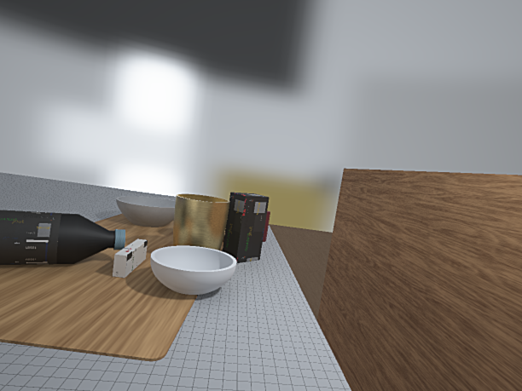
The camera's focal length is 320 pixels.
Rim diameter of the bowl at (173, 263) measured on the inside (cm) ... 10.2
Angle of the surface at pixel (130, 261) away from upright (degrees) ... 0
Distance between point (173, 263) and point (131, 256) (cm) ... 5.6
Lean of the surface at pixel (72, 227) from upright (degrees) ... 40
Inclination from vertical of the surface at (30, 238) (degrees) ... 14
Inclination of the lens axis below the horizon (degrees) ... 5
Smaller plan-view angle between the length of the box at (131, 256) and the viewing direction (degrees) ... 3
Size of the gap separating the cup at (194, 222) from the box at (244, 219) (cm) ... 1.2
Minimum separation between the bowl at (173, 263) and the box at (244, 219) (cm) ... 8.5
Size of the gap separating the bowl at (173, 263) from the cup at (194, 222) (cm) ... 2.5
